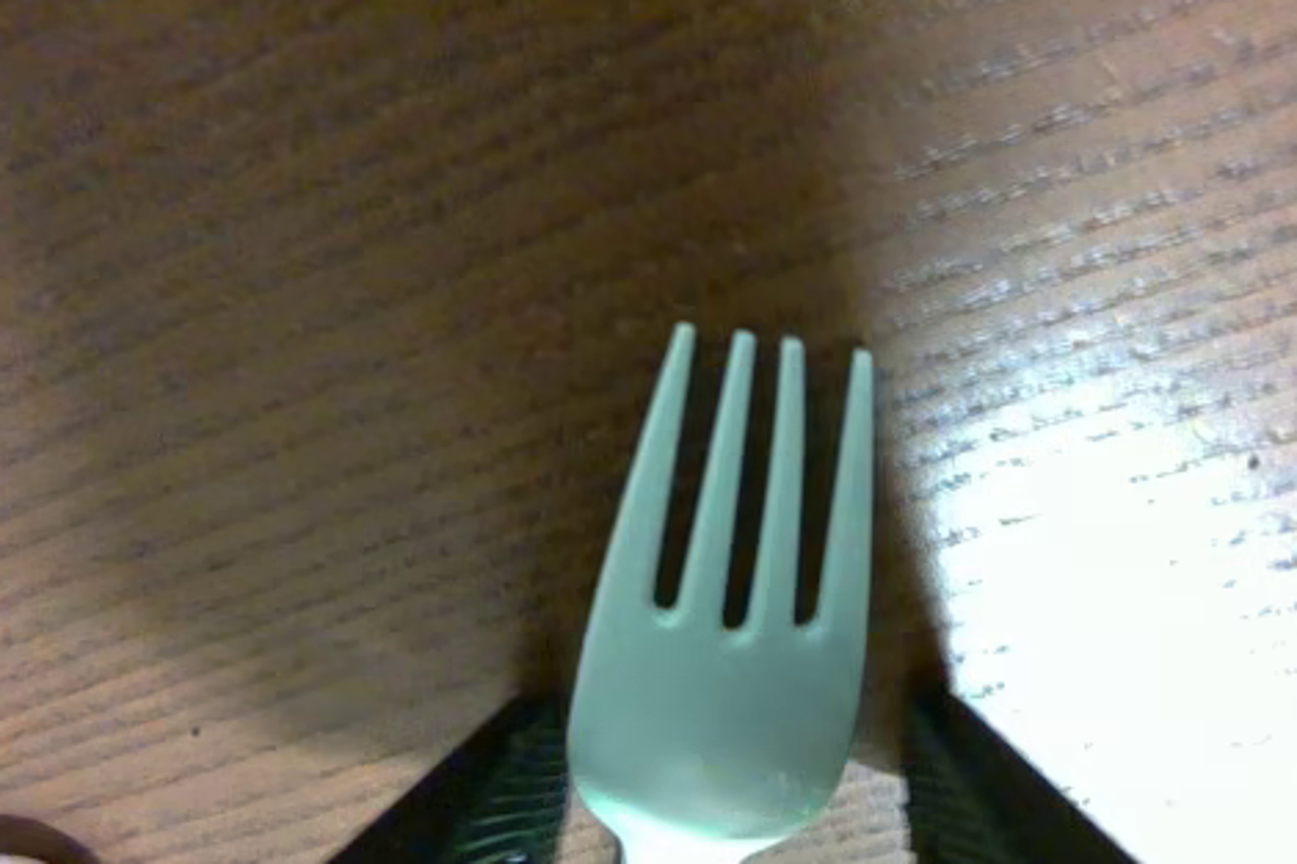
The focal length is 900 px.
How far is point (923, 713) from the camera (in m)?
0.085
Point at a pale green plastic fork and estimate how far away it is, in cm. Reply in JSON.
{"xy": [713, 710], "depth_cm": 8.0}
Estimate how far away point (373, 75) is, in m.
0.070
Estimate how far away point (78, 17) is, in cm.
6.9
